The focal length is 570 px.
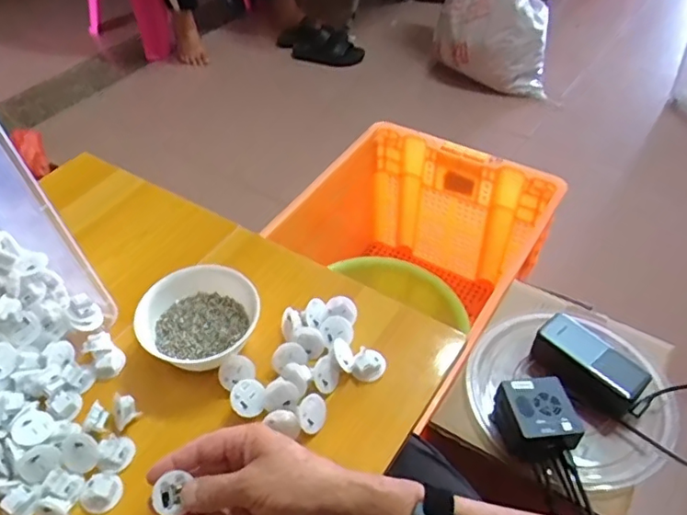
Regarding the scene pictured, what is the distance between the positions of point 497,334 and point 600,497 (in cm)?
23.7

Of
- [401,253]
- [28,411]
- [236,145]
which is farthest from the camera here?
[236,145]

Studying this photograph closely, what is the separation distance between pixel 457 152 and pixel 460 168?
0.030 m

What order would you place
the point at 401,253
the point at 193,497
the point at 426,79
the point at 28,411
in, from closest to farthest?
1. the point at 193,497
2. the point at 28,411
3. the point at 401,253
4. the point at 426,79

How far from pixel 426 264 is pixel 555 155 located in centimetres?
68.2

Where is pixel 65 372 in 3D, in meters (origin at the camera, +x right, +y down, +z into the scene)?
(-0.263, 0.109, 0.531)

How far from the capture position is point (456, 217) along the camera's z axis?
3.669 ft

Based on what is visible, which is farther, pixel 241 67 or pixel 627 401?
pixel 241 67

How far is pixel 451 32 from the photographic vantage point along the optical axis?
1.569 meters

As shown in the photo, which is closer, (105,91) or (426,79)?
(426,79)

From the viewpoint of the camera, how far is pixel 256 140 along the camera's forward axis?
175.6cm

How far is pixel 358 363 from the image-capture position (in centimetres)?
53.5

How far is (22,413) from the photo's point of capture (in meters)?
0.494

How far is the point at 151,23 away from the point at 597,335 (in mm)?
1568

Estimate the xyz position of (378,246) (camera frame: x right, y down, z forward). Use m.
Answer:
(0.077, -0.024, 1.273)

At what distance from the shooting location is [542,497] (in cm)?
63.2

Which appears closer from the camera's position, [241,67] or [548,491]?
[548,491]

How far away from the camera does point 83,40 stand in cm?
193.2

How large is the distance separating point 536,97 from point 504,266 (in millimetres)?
648

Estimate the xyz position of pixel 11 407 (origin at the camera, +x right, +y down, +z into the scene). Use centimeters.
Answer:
(-29.5, 13.4, 49.8)

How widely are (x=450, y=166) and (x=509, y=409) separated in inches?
20.37

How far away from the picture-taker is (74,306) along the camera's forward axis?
0.556m

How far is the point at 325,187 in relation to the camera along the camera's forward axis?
1.222 m
